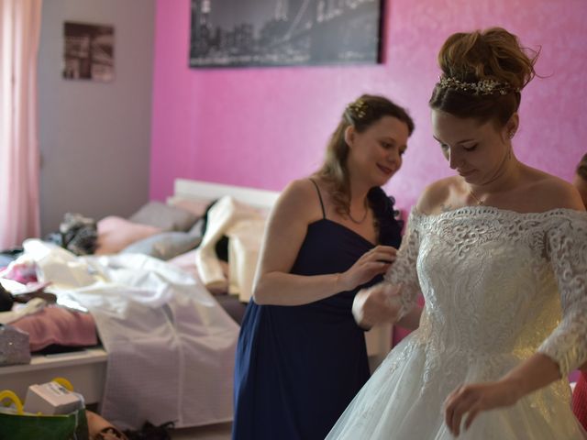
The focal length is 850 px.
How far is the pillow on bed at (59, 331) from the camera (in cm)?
325.6
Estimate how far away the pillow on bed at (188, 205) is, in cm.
501.6
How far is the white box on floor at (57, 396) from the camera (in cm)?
281.6
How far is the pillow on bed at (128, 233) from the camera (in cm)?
477.3
